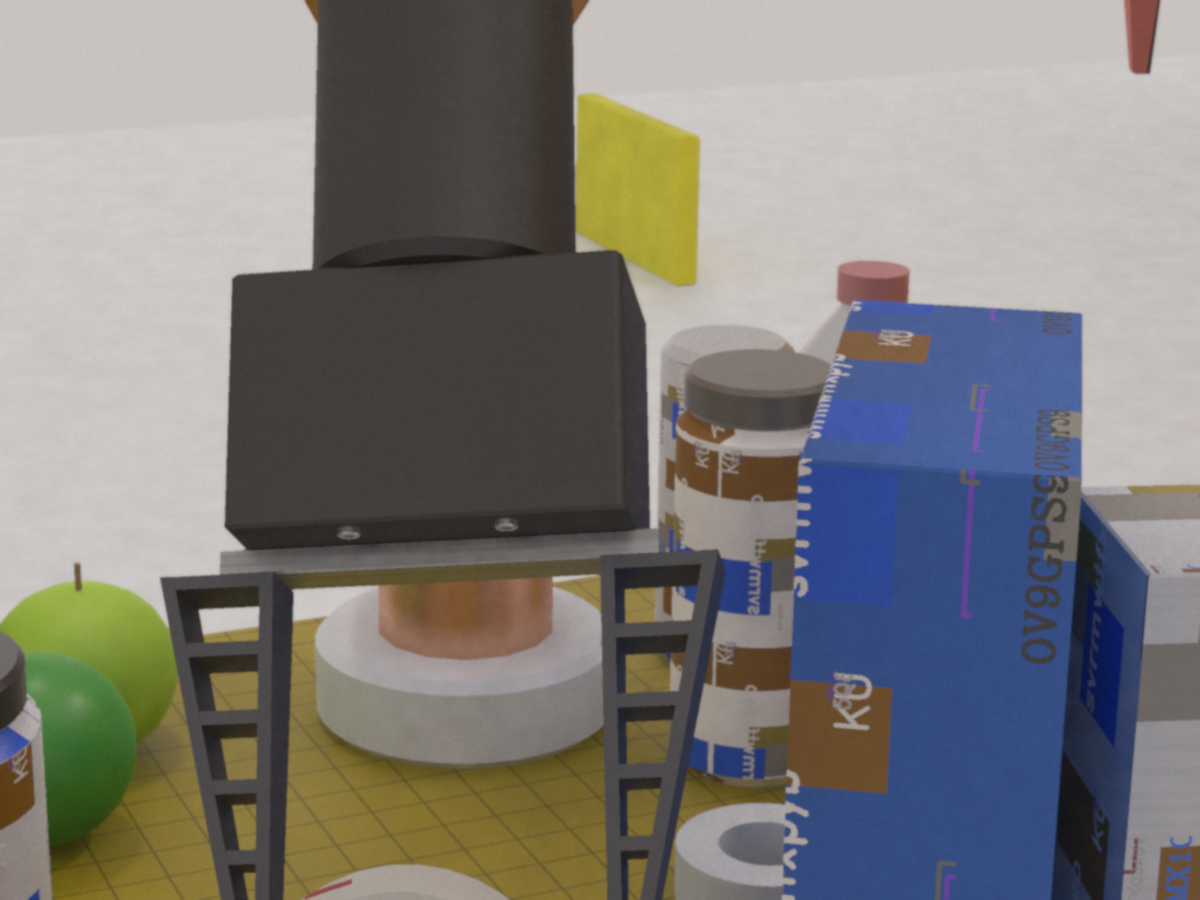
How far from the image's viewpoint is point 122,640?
932 mm

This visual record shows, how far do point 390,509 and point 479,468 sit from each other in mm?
21

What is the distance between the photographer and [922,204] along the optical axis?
4849 millimetres

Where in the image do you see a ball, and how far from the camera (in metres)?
(80,743), 0.862 metres

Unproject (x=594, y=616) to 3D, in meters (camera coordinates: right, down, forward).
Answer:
(-0.002, 0.065, 1.007)

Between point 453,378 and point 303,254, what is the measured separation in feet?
12.827

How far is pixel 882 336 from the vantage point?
716 mm

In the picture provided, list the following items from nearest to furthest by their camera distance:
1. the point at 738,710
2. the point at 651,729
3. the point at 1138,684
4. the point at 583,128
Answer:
the point at 1138,684 → the point at 738,710 → the point at 651,729 → the point at 583,128

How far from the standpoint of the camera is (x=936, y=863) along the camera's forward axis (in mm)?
638

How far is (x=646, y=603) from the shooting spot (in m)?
1.115

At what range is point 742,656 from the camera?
92.2 cm

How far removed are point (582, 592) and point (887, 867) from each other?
49.4 cm

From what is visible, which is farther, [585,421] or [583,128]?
[583,128]

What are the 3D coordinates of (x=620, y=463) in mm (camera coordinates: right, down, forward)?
(4, 3, 542)

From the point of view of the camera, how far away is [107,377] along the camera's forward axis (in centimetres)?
371.5

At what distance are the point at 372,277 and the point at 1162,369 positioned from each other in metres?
3.379

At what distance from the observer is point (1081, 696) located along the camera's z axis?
73.7 cm

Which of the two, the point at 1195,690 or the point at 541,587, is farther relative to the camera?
the point at 541,587
